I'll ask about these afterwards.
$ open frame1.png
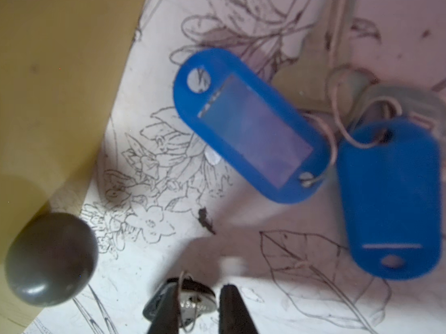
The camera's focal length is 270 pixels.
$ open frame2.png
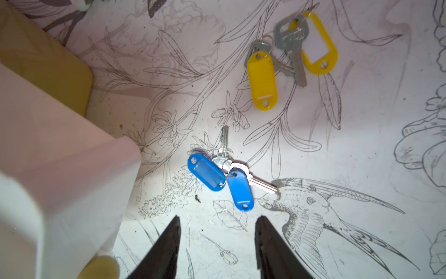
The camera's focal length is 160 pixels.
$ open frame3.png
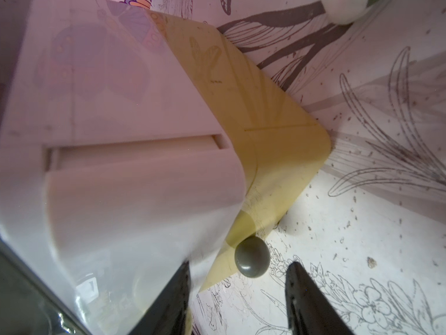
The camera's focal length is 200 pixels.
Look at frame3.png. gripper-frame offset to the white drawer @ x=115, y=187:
left: 1.5 inches, up: 2.2 inches, back: 0.5 inches
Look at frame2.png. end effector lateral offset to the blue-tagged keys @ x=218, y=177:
left: 0.1 inches
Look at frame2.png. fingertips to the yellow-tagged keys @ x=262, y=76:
4.6 inches
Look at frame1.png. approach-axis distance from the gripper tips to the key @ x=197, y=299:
0.5 inches
